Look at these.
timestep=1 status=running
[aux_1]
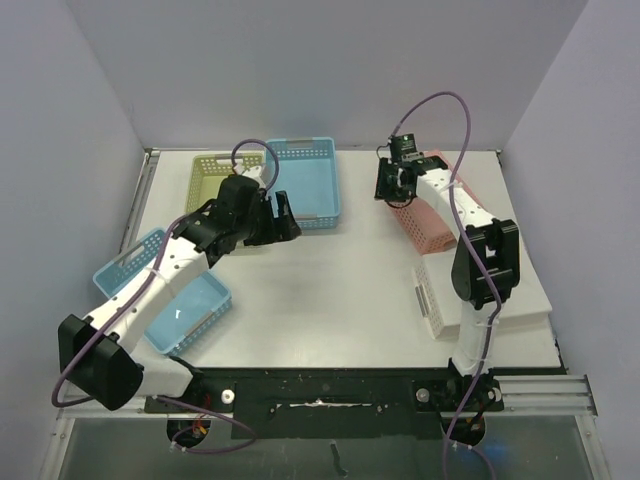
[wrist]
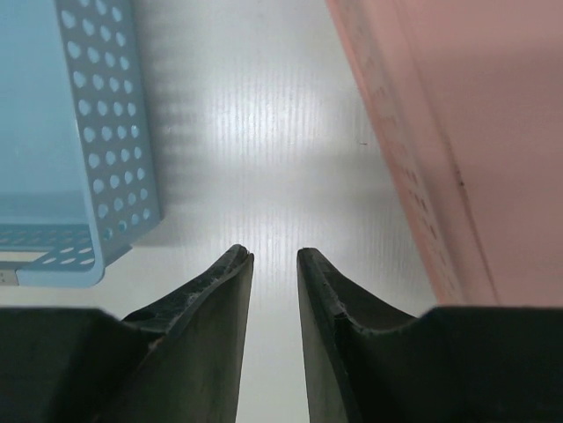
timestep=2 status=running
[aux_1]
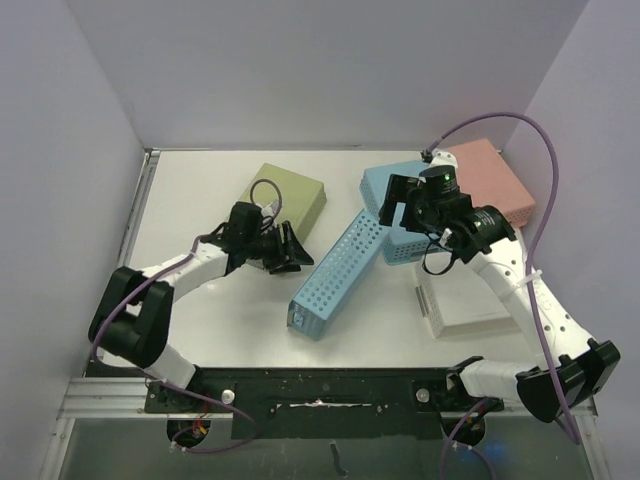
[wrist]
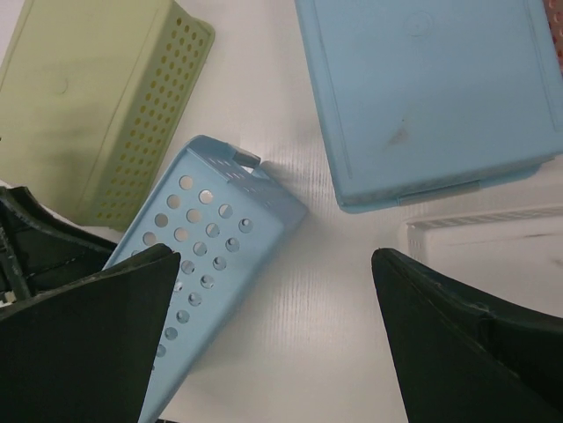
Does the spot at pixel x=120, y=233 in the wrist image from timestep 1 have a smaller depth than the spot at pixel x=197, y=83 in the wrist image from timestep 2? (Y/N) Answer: Y
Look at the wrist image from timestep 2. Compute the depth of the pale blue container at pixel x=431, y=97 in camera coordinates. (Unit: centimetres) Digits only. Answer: 29.2
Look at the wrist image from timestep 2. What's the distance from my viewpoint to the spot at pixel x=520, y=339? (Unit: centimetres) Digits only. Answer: 6.0
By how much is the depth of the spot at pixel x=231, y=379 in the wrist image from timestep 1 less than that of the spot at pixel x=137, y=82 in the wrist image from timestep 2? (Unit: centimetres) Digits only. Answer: 26.0
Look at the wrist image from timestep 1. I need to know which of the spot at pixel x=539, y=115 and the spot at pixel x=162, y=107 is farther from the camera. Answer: spot at pixel x=162, y=107
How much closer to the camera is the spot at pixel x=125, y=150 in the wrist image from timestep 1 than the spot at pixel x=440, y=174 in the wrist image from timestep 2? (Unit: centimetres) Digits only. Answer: 6.7
